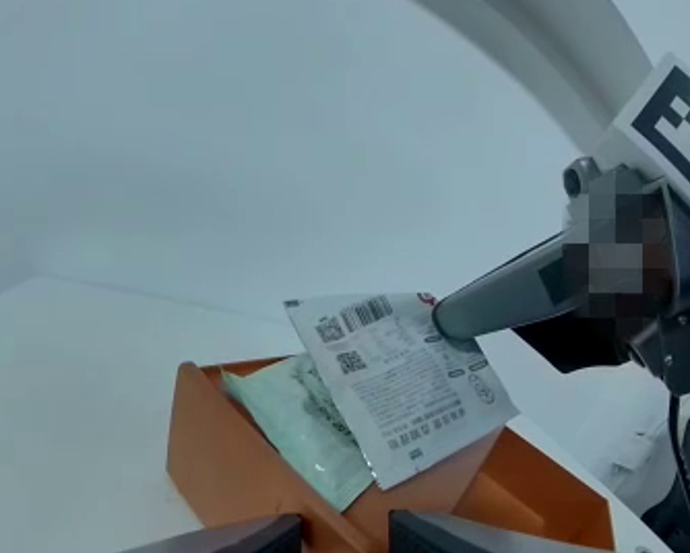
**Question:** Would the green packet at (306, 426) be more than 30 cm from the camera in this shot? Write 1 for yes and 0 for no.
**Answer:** 0

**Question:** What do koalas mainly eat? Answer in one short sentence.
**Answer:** Koalas mainly eat eucalyptus leaves.

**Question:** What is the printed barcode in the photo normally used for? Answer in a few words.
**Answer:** Scanning to identify a product

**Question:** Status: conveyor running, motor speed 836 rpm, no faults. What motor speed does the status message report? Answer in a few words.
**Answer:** 836 rpm

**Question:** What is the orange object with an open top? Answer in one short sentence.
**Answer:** It is an open box for holding things.

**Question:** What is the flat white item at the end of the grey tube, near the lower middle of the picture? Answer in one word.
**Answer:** Packet

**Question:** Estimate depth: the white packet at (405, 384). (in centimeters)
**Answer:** Its depth is about 14.7 cm.

